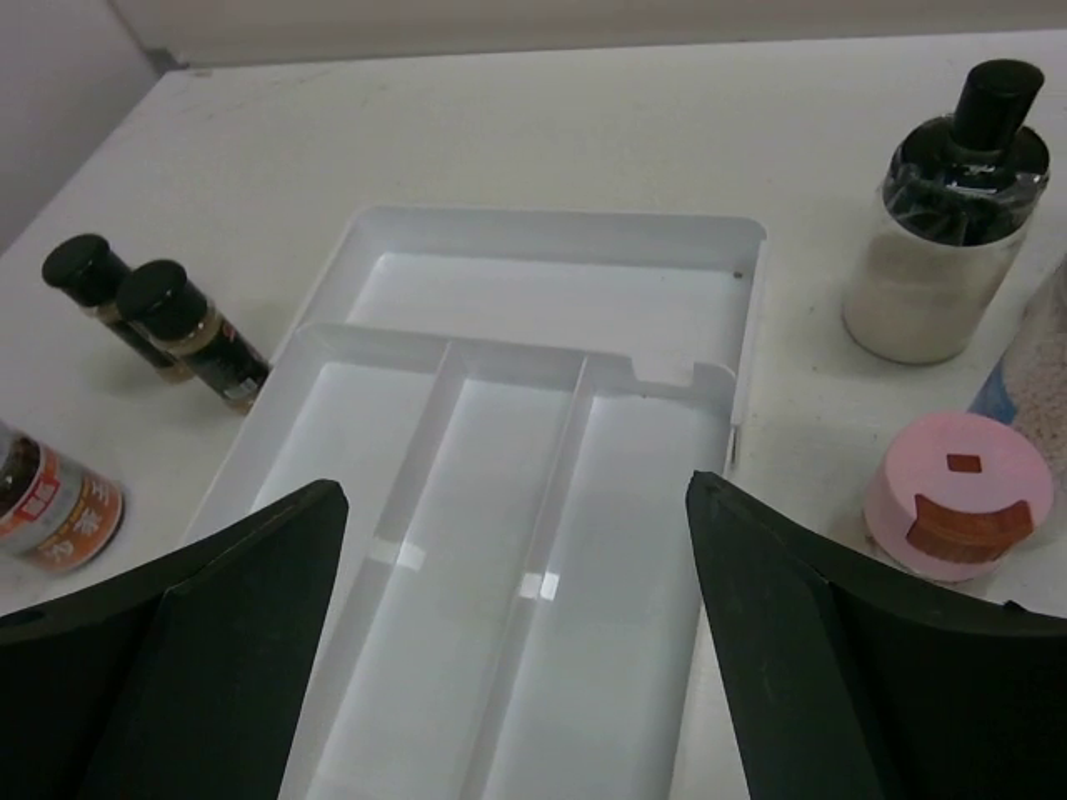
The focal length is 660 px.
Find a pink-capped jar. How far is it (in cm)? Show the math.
Position in the image: (961, 487)
Endpoints: (892, 556), (1016, 432)
Apparent size = √((1016 − 892)² + (556 − 432)²) = 175 px
Actual size ≈ 5.5 cm
Distance = focal length × actual size ÷ apparent size = 660 × 5.5 ÷ 175 = 20.7 cm
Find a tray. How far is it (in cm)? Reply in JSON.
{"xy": [505, 650], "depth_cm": 30.4}
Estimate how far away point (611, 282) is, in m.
0.414
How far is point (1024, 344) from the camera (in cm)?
22.0
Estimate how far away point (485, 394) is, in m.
0.387
